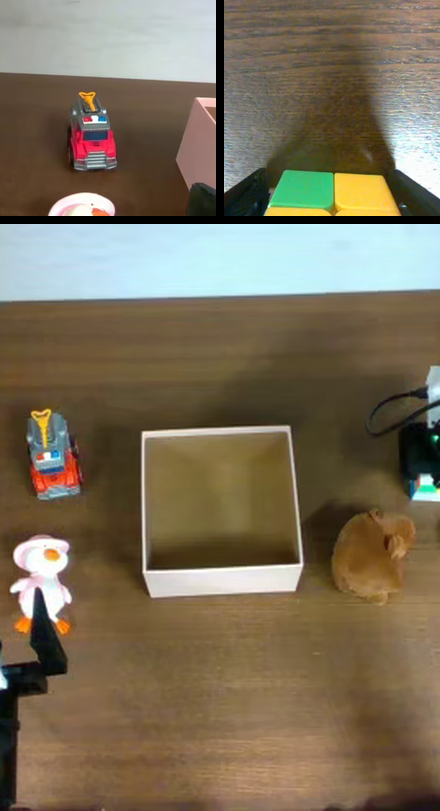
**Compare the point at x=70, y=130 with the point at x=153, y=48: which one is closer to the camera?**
point at x=70, y=130

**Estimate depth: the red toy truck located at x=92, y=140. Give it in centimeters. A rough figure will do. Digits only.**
34

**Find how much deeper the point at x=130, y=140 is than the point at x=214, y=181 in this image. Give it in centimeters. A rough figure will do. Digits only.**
13

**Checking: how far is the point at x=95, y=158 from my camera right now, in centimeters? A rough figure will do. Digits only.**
34

